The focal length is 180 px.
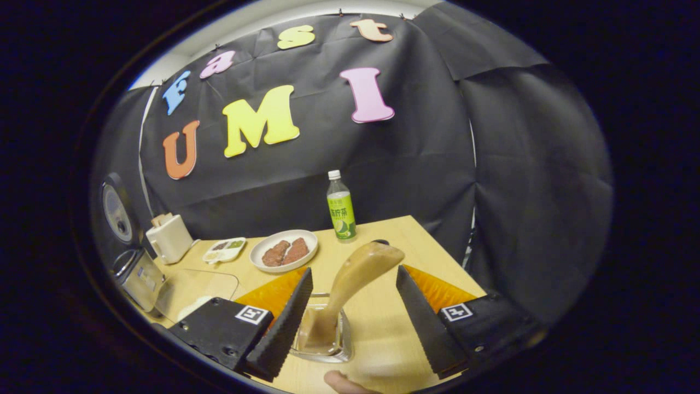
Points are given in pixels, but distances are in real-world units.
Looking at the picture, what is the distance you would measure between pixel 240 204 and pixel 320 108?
0.54 m

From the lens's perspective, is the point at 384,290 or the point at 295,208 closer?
the point at 384,290

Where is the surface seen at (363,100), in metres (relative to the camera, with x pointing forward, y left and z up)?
(0.560, -0.049, 0.425)

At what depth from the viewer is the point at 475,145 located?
58.9 centimetres

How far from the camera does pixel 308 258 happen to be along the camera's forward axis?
1.247ft

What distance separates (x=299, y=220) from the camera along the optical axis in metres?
0.69

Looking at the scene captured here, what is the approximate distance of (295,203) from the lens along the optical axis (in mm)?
664

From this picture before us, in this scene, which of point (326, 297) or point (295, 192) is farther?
point (295, 192)

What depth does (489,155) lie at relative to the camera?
1.739 feet

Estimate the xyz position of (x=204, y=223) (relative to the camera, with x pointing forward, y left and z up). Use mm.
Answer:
(617, 696, -121)

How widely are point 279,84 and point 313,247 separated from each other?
723mm

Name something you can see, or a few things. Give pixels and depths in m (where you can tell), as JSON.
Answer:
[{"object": "table", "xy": [383, 328], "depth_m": 0.184}, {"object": "rice cooker", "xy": [134, 276]}, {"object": "chopstick holder", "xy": [322, 342]}, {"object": "wooden spoon", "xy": [353, 279]}]

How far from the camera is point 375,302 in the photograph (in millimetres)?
242

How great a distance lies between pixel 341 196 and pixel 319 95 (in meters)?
0.48

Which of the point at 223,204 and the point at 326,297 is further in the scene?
the point at 223,204

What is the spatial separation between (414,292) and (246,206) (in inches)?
28.41

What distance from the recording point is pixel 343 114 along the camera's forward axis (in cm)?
58.1

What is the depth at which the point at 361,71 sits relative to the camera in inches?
20.62
